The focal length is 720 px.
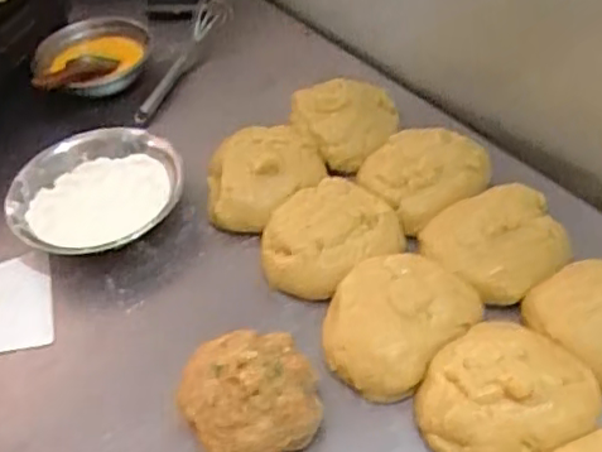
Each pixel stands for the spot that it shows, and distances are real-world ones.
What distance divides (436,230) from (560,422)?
227mm

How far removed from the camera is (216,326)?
0.72m

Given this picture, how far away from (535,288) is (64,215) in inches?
19.99

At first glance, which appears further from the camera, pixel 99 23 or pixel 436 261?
pixel 99 23

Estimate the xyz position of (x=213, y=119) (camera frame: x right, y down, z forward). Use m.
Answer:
(-0.145, -0.178, 1.200)

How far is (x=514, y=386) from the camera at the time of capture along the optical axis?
58.5cm

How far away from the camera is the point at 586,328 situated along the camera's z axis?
2.033 ft

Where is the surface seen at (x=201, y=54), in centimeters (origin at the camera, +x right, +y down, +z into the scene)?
(-14.2, -24.5, 103.1)

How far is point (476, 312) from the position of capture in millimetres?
671

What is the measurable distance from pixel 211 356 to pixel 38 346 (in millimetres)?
214

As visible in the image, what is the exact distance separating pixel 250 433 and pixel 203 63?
599mm

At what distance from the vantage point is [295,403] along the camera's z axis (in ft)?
1.95

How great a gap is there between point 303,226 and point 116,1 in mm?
686

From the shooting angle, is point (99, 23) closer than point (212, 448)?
No

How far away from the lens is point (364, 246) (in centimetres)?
71.4

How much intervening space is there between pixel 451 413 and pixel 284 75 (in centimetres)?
66.4

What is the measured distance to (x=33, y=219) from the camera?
794mm

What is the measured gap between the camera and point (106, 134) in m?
0.86

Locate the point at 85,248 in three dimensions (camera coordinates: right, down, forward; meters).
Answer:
(-0.231, 0.024, 0.775)

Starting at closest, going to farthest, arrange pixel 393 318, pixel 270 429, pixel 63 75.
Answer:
1. pixel 270 429
2. pixel 393 318
3. pixel 63 75

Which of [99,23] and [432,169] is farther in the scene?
[99,23]

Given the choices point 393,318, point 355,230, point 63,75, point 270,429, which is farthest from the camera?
point 63,75

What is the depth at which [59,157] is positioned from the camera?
2.736 feet
